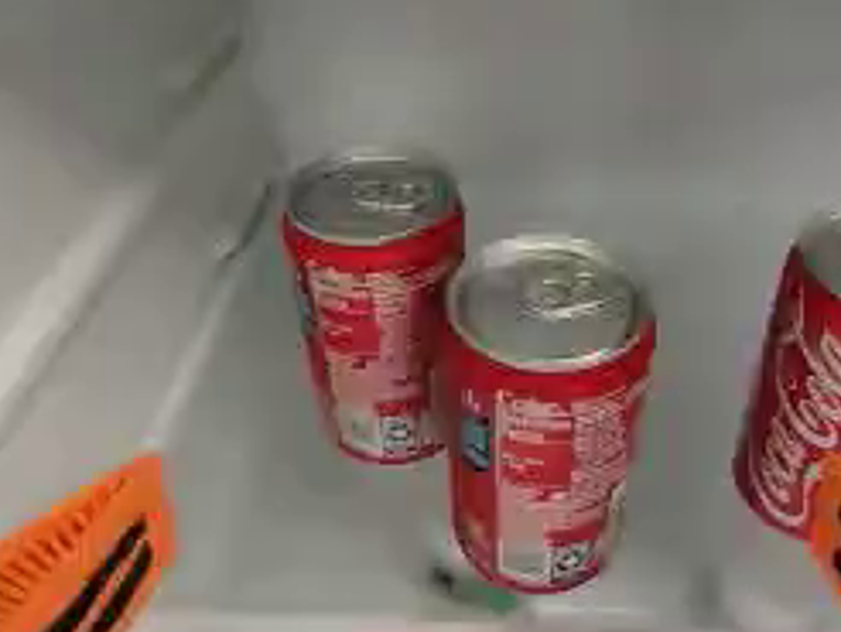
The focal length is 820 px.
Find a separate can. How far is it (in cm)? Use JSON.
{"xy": [548, 326], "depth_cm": 20.8}
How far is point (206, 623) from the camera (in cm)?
25.9
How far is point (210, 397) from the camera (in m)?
0.349
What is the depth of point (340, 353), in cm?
27.0
